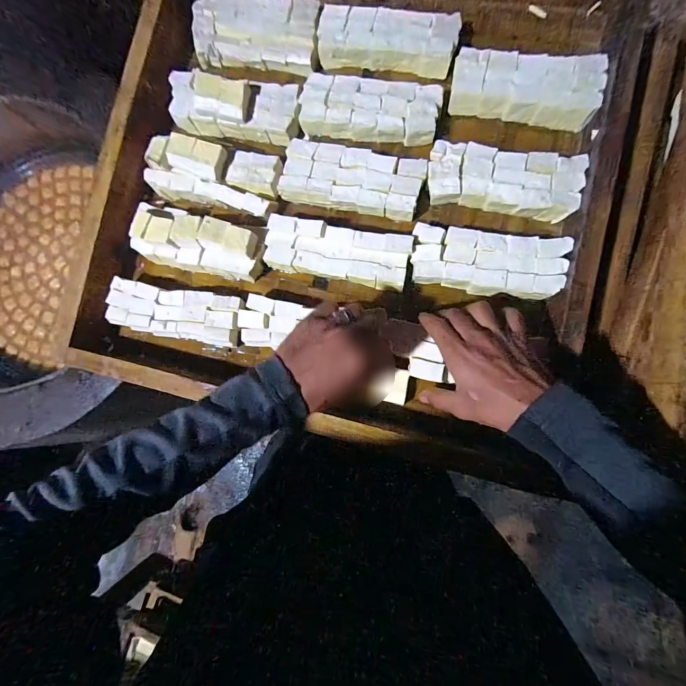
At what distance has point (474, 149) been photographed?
39.4cm

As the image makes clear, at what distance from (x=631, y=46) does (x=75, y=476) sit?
2.221ft

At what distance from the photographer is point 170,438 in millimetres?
269

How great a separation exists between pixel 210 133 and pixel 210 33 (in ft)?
0.418

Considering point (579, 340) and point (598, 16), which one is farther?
point (598, 16)

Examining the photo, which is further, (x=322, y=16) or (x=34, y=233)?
(x=34, y=233)

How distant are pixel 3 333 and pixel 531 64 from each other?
1.537m

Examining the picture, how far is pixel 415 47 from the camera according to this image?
1.379 feet

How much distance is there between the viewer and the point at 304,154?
16.66 inches

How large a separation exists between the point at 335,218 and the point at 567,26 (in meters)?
0.386

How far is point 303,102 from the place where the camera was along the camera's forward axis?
17.05 inches

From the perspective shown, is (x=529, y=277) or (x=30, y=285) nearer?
(x=529, y=277)

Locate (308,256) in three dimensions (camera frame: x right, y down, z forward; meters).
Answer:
(-0.041, -0.104, 0.412)

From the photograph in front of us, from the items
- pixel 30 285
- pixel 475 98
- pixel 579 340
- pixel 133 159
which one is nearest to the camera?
pixel 579 340

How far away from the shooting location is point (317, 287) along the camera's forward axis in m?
0.442

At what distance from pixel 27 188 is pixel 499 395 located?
1.643m

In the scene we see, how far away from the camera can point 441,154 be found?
40.3 centimetres

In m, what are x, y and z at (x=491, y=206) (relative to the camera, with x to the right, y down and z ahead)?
(0.173, -0.159, 0.399)

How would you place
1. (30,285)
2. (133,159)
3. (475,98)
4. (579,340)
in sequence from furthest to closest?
(30,285)
(133,159)
(475,98)
(579,340)

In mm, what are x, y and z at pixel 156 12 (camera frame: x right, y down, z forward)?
(-245, -434, 449)

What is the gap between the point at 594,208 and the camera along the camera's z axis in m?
0.365

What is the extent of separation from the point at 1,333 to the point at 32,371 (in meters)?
0.149

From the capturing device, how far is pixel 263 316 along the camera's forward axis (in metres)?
0.412
